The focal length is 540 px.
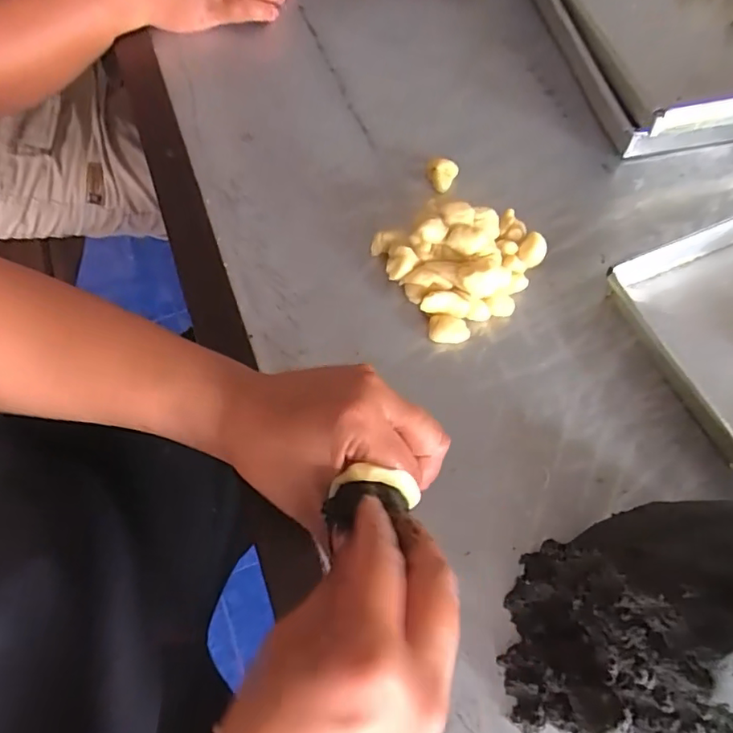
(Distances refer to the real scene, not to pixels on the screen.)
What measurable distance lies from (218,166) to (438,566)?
40.5cm

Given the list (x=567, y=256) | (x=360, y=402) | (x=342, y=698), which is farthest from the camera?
(x=567, y=256)

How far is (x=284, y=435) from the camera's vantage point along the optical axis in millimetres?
283

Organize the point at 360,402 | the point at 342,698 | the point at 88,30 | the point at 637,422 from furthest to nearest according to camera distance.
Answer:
the point at 88,30 → the point at 637,422 → the point at 360,402 → the point at 342,698

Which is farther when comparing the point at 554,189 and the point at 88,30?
the point at 88,30

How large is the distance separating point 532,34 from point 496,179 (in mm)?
195

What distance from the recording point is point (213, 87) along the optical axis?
21.20 inches

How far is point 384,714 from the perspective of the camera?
18.7 cm

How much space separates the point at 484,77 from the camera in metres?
0.55

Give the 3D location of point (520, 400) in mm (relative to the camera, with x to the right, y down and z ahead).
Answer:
(109, 25, 379)

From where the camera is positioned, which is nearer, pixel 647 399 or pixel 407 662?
pixel 407 662

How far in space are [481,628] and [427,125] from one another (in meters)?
0.43

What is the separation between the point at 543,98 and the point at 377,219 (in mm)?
224

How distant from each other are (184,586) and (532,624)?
0.906 feet

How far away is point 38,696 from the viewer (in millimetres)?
264

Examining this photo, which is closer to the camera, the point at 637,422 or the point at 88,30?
the point at 637,422

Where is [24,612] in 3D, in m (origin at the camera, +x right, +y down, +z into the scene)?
(-0.168, 0.121, 0.264)

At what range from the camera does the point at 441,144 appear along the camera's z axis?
0.50m

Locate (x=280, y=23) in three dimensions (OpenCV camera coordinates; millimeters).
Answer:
(-88, -354, 589)

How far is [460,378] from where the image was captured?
1.274 ft

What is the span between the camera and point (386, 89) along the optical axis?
0.52m

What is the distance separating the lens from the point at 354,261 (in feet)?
1.43

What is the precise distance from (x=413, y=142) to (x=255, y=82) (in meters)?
0.17
